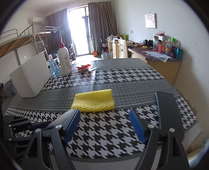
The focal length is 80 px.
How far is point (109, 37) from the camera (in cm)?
242.8
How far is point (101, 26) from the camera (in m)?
2.62
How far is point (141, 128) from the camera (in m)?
0.07
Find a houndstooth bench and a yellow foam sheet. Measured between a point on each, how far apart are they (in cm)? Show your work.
Houndstooth bench: at (117, 137), depth ≈ 13.3 cm
Yellow foam sheet: at (93, 102), depth ≈ 19.5 cm
Difference across the image ≈ 8.1 cm
Depth difference = 19.5 − 13.3 = 6.2 cm
Straight-line distance = √(difference across the image² + depth difference²) = √(8.1² + 6.2²) = 10.2 cm
